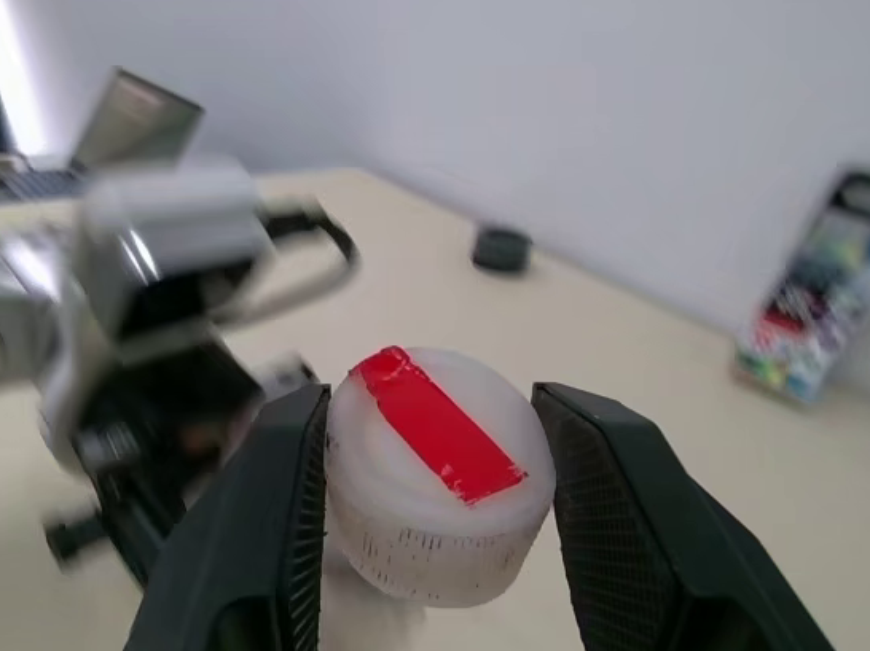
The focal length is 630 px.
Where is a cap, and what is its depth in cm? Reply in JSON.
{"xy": [435, 473], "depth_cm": 8.4}
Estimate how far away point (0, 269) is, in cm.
21.6
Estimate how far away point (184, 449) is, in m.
0.212
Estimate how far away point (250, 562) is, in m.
0.061
